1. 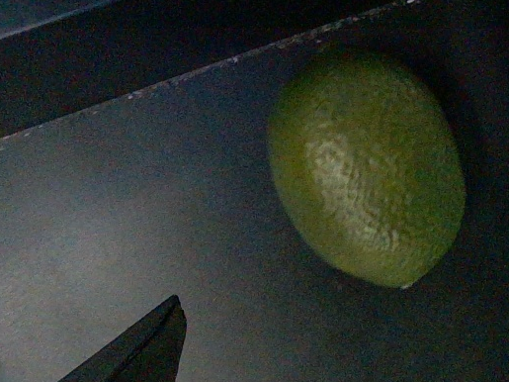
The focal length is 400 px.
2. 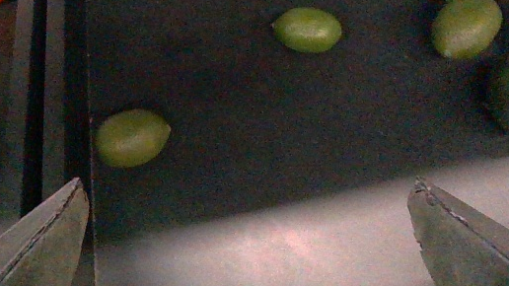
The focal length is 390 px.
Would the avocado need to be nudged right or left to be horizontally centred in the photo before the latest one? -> Left
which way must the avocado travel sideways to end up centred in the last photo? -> Right
